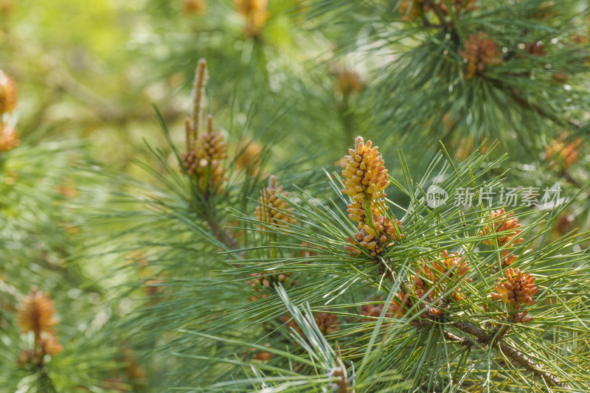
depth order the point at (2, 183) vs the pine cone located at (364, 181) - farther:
point at (2, 183)
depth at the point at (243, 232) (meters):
0.49
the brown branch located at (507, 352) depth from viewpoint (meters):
0.40
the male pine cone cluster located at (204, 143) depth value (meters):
0.49
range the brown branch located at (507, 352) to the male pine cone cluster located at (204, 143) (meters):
0.22
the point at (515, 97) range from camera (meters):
0.55
